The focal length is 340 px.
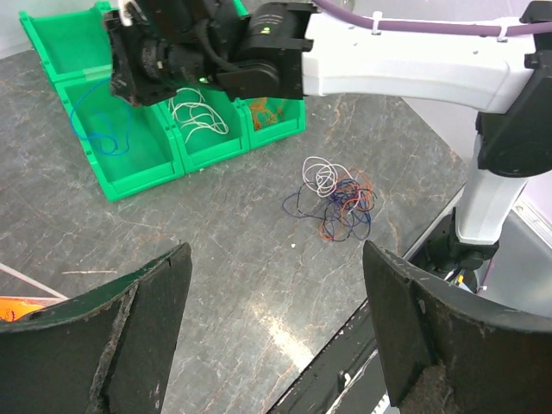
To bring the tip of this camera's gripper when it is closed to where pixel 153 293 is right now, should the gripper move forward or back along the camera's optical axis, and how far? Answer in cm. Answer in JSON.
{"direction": "back", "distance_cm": 4.5}

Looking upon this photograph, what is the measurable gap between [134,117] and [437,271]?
610 millimetres

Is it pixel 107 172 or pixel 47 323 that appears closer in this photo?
pixel 47 323

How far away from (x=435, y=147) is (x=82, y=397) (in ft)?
2.68

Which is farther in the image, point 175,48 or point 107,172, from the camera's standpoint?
point 107,172

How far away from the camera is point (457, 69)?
0.881 ft

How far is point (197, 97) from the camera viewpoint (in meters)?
0.62

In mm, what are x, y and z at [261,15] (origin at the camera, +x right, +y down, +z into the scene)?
(-18, -172, 301)

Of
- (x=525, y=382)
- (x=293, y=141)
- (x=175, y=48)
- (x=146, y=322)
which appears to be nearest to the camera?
(x=525, y=382)

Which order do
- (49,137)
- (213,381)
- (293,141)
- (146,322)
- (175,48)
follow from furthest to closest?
1. (293,141)
2. (49,137)
3. (213,381)
4. (175,48)
5. (146,322)

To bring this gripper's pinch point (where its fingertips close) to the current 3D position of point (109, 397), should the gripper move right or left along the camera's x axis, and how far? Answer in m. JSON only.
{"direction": "left", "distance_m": 0.038}

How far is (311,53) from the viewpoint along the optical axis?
280 millimetres

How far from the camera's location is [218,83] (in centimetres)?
32.2

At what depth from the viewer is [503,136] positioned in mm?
299

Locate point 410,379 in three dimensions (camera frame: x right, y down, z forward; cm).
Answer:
(3.7, 4.9, 9.6)

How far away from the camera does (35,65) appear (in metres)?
0.57

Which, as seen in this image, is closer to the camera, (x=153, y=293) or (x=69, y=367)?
(x=69, y=367)

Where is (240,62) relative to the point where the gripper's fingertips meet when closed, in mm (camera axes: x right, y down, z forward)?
(-34, -148, 149)

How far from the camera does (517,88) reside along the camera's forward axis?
0.27 metres

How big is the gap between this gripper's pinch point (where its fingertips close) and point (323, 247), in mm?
451

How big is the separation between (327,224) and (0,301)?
1.512 ft

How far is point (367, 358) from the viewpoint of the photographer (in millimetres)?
537

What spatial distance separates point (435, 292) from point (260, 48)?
0.840ft

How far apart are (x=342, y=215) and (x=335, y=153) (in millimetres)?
133

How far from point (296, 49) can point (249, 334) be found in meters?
0.40

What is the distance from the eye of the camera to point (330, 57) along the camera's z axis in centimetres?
28.2

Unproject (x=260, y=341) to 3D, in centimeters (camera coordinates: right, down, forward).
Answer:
(-3.1, 20.1, 50.4)
